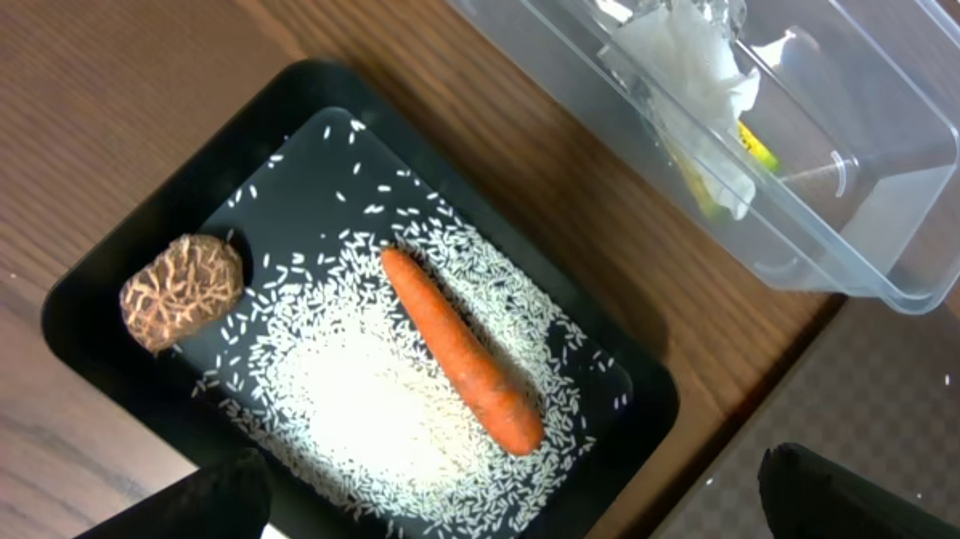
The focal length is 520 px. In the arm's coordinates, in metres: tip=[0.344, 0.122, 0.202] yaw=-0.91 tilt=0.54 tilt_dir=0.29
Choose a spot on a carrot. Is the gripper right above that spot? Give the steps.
Carrot: pixel (493, 398)
Where the gripper would land: (438, 365)
Gap right in the image ≈ 0.028 m
Gap up in the image ≈ -0.016 m
Image right, in the arm's axes = (cos(yaw), sin(yaw)) = (cos(-0.91), sin(-0.91)) = (0.614, -0.790)
Image up, in the arm's axes = (-sin(yaw), cos(yaw)) = (0.790, 0.614)
Move = gap right * image right + gap up * image up = 0.028 * (0.614, -0.790) + (-0.016) * (0.790, 0.614) = (0.005, -0.032) m
Target = tip + move = (0.344, 0.122) + (0.005, -0.032) = (0.349, 0.090) m
Distance to move = sqrt(0.005^2 + (-0.032)^2) = 0.032 m
Lined up (within 0.02 m)? 0.032 >= 0.02, so no
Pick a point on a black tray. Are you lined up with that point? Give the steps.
Black tray: pixel (145, 382)
Where the gripper would land: (438, 365)
Gap right in the image ≈ -0.149 m
Gap up in the image ≈ -0.008 m
Image right, in the arm's axes = (cos(yaw), sin(yaw)) = (cos(-0.91), sin(-0.91)) = (0.614, -0.790)
Image up, in the arm's axes = (-sin(yaw), cos(yaw)) = (0.790, 0.614)
Move = gap right * image right + gap up * image up = -0.149 * (0.614, -0.790) + (-0.008) * (0.790, 0.614) = (-0.098, 0.113) m
Target = tip + move = (0.344, 0.122) + (-0.098, 0.113) = (0.246, 0.235) m
Distance to move = sqrt((-0.098)^2 + 0.113^2) = 0.150 m
Lined up (within 0.02 m)? 0.150 >= 0.02, so no
